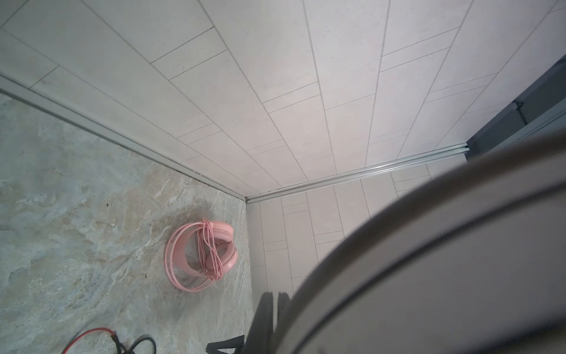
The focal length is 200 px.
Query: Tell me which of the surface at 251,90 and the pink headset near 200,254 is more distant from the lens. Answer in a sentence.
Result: Checking the surface at 251,90 against the pink headset near 200,254, the farther from the camera turns out to be the pink headset near 200,254.
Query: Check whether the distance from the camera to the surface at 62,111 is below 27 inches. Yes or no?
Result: yes
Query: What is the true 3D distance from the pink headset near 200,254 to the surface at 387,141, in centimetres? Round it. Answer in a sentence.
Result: The surface at 387,141 lies at a distance from the pink headset near 200,254 of about 71 centimetres.
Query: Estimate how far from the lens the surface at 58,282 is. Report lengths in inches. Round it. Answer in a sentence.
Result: From the viewpoint of this photo, the surface at 58,282 is 12 inches away.
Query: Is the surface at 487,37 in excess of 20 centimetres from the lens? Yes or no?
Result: yes
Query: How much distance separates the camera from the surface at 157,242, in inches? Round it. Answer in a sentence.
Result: In camera coordinates, the surface at 157,242 has a depth of 20 inches.
